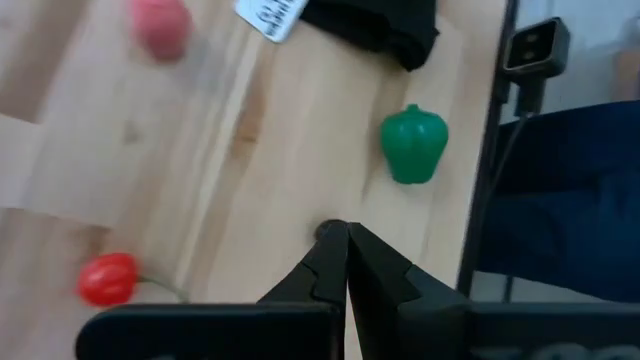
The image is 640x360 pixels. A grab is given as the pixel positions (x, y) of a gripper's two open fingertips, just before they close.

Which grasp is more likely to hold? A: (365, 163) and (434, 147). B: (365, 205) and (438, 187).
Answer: A

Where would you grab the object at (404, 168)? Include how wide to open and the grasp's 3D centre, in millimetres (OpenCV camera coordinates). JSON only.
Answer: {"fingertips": [[384, 91], [408, 202]], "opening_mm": 86, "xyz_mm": [57, -26, 245]}

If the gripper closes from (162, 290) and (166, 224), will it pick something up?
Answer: No

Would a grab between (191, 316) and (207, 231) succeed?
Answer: No

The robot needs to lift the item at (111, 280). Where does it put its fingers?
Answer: [[56, 281], [160, 267]]

